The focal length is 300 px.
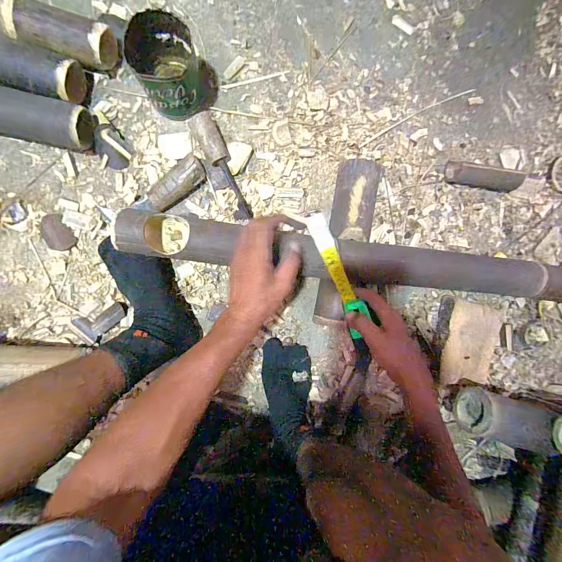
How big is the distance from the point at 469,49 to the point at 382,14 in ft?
0.613

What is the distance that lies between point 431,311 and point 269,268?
1.296 ft

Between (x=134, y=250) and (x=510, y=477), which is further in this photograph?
(x=510, y=477)

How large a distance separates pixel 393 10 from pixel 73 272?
771mm

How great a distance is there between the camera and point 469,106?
60.7 centimetres

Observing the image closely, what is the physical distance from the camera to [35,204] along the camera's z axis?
0.536 m

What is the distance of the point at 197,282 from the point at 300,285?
19.8 cm

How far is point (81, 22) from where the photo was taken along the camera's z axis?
47.8 cm

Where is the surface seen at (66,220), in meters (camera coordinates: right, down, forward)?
(-0.382, -0.107, 0.541)

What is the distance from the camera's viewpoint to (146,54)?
1.477ft

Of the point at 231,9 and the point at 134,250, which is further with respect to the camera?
the point at 231,9

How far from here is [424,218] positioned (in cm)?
60.4

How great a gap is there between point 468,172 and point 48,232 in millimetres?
777

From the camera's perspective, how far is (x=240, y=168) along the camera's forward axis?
1.856 ft

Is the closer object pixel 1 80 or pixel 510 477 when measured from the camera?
pixel 1 80

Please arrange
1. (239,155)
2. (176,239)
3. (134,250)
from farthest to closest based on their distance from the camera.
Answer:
(239,155), (176,239), (134,250)

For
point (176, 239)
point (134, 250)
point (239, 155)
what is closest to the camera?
point (134, 250)

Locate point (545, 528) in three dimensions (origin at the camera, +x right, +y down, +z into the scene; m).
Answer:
(0.452, 0.423, 0.521)

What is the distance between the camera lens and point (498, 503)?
1.926ft

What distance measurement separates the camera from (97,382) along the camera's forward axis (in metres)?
0.400

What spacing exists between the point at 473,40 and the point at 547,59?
0.164 meters

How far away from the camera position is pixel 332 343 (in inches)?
24.03

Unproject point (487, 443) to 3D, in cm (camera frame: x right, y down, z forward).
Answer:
(42.1, 33.1, 62.1)
